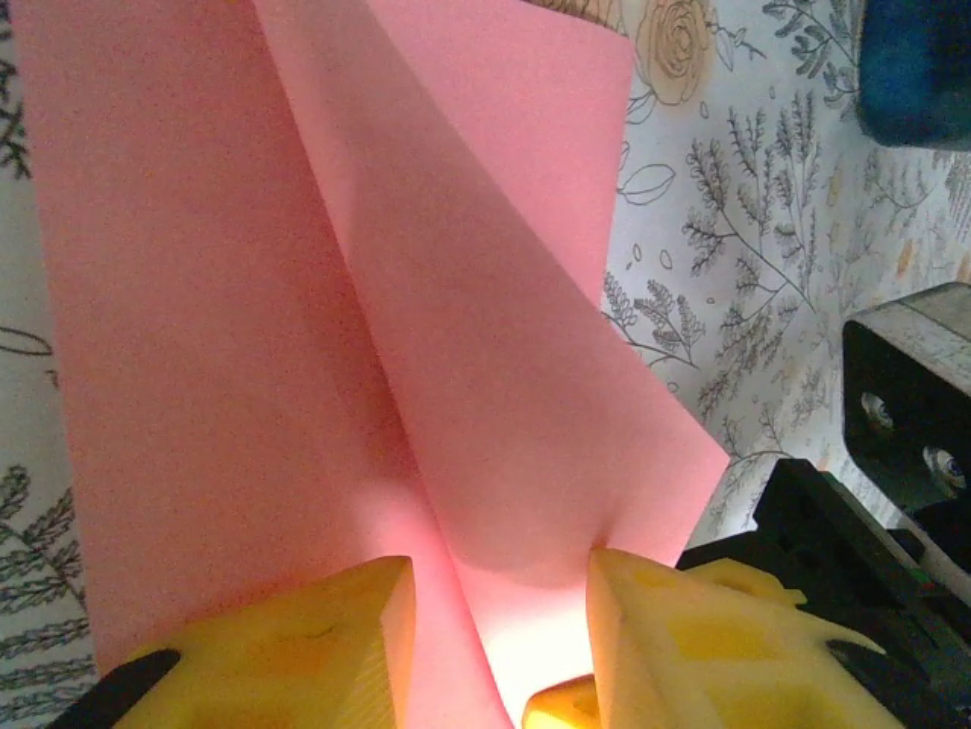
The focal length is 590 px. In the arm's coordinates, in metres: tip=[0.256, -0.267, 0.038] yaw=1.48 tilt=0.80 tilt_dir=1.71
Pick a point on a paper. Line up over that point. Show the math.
Paper: pixel (292, 219)
Spot straight below the gripper: (417, 530)
Gap right in the picture ≈ -0.018 m
Gap up in the picture ≈ 0.057 m
Picture right, in the arm's axes = (cos(yaw), sin(yaw)) = (cos(1.48), sin(1.48)) = (0.091, 0.996)
Picture up, in the arm's axes = (-sin(yaw), cos(yaw)) = (-0.996, 0.091)
Move = gap right × picture right + gap up × picture up = -0.018 × (0.091, 0.996) + 0.057 × (-0.996, 0.091) = (-0.058, -0.013) m
Target = tip + move = (0.256, -0.267) + (-0.058, -0.013) = (0.198, -0.280) m
Distance to move = √((-0.058)² + (-0.013)²) = 0.059 m
Lined up already (within 0.02 m)? 0.059 ≥ 0.02, so no
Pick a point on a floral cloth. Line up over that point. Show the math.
Floral cloth: pixel (766, 224)
Spot straight below the gripper: (417, 530)
Gap right in the picture ≈ 0.134 m
Gap up in the picture ≈ 0.048 m
Picture right, in the arm's axes = (cos(yaw), sin(yaw)) = (cos(1.48), sin(1.48)) = (0.091, 0.996)
Picture up, in the arm's axes = (-sin(yaw), cos(yaw)) = (-0.996, 0.091)
Move = gap right × picture right + gap up × picture up = 0.134 × (0.091, 0.996) + 0.048 × (-0.996, 0.091) = (-0.036, 0.138) m
Target = tip + move = (0.256, -0.267) + (-0.036, 0.138) = (0.220, -0.129) m
Distance to move = √((-0.036)² + 0.138²) = 0.143 m
Lined up already (within 0.02 m)? 0.143 ≥ 0.02, so no
